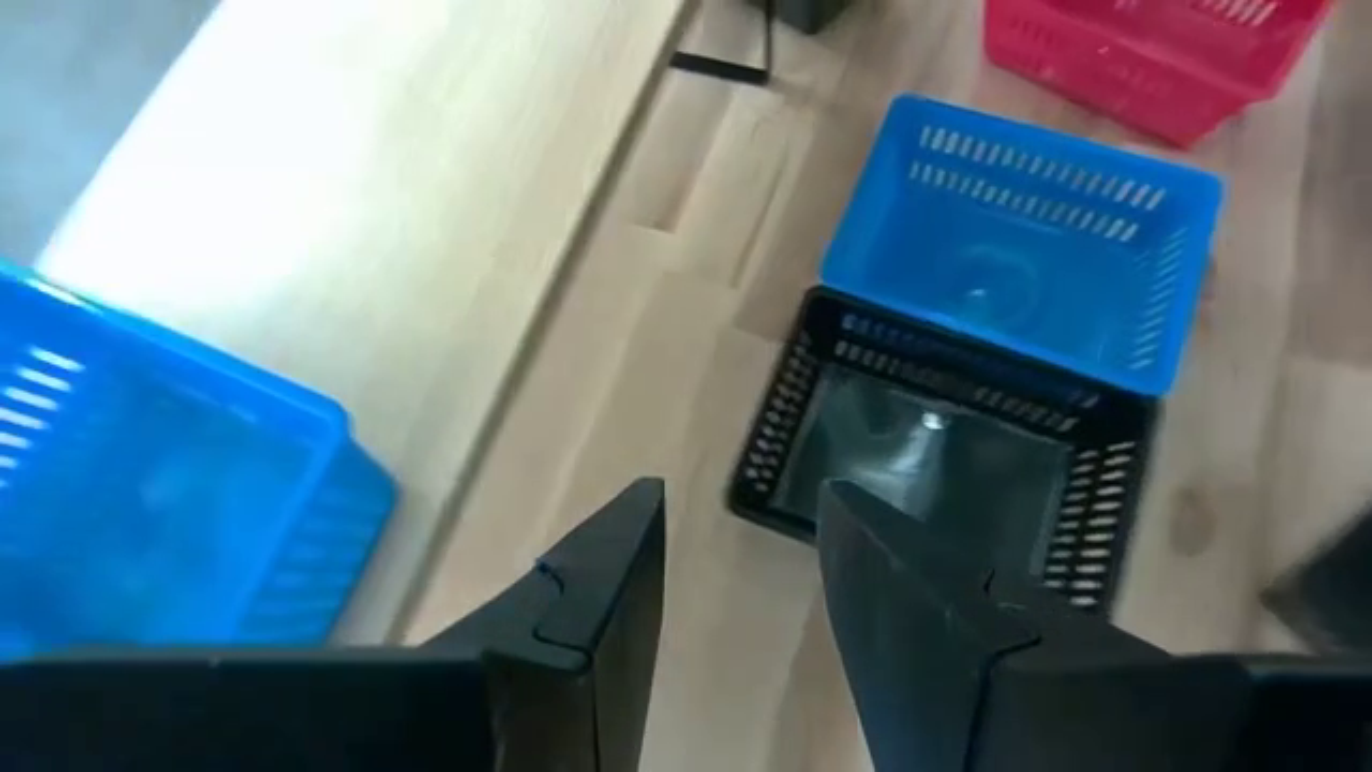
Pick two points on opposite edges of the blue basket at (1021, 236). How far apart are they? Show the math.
Actual span ≈ 15.6 cm
Opposite edges: (860, 184), (1198, 291)
Span in pixels = sqrt((1198 - 860)^2 + (291 - 184)^2) = 355 px
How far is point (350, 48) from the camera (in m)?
0.277
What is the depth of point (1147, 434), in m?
0.282
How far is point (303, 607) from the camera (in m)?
0.180
